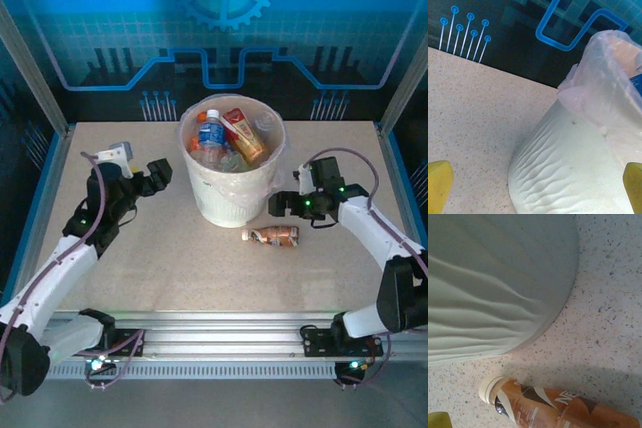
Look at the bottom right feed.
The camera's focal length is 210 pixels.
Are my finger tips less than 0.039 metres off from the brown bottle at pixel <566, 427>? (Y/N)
N
